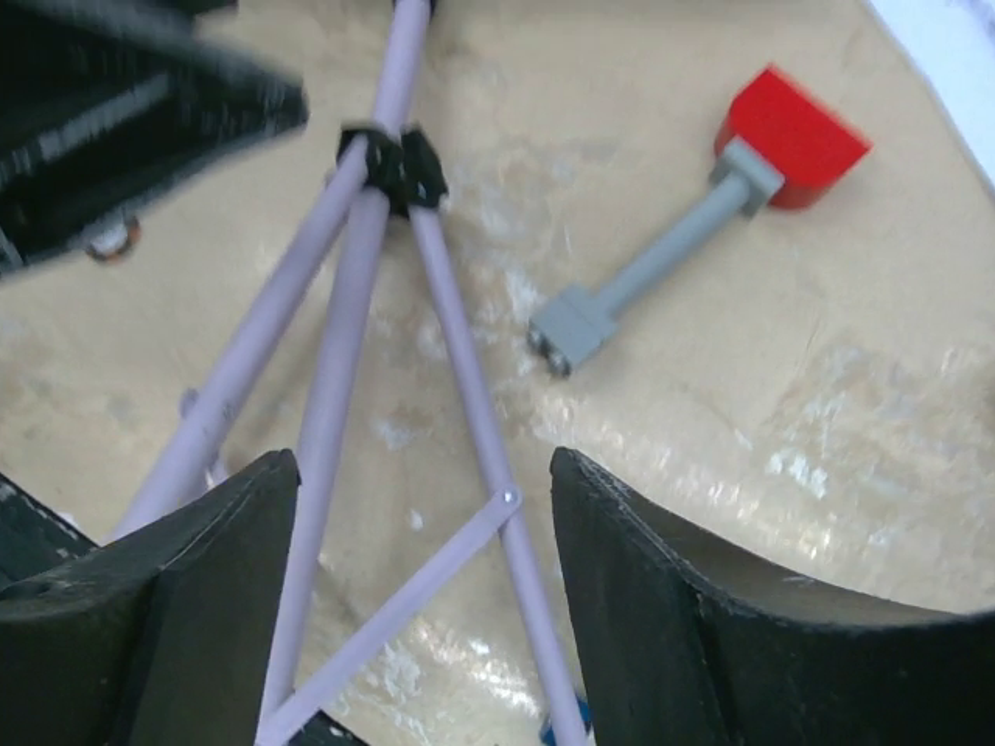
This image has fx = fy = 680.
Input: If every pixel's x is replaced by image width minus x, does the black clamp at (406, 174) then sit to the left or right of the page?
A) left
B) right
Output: B) right
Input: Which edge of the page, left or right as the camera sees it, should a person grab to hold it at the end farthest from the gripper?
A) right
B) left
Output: A) right
